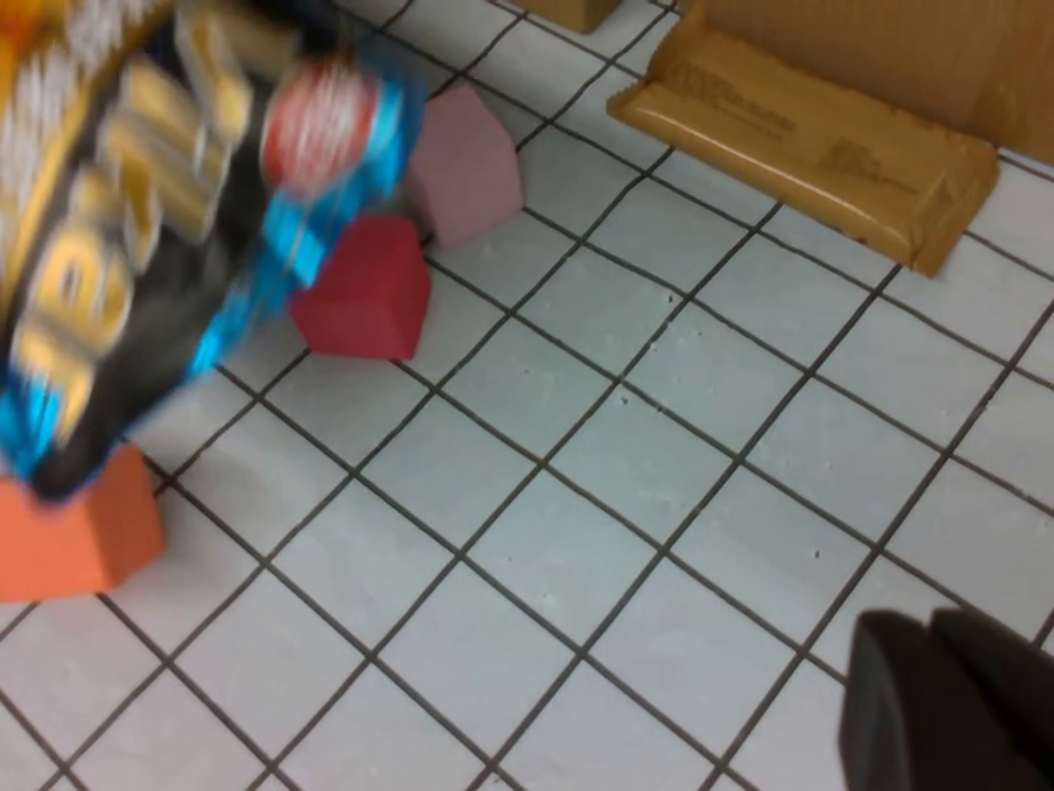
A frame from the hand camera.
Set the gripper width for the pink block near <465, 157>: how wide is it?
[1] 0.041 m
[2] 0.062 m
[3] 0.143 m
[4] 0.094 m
[1]
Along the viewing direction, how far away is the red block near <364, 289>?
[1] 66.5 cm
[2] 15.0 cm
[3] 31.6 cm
[3]
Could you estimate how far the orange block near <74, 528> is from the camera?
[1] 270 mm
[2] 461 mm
[1]
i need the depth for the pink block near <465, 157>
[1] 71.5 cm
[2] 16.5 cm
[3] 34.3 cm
[3]
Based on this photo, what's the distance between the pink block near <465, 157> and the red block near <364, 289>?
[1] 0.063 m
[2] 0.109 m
[1]
